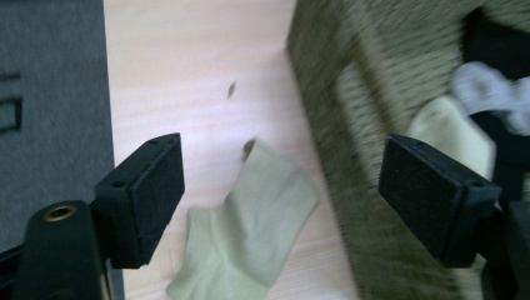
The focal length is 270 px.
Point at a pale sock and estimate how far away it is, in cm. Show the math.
Pixel: (244, 233)
Endpoints: (195, 209), (285, 256)
Span in the image = sqrt((285 - 195)^2 + (256 - 209)^2) = 102 px
Actual span: about 8.6 cm
Distance from the camera = focal length * actual span / span in the image = 270 * 8.6 / 102 = 22.8 cm
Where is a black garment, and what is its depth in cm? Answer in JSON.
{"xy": [495, 44], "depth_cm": 30.3}
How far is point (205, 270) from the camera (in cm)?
21.6
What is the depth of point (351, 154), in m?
0.19
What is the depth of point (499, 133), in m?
0.26
